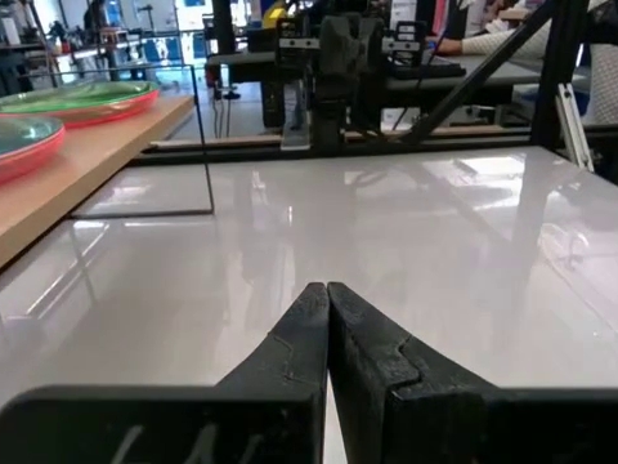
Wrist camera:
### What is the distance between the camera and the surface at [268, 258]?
438 mm.

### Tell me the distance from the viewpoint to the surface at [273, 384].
59 mm.

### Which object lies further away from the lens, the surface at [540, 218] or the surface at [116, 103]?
The surface at [540, 218].

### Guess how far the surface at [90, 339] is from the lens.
334 mm.

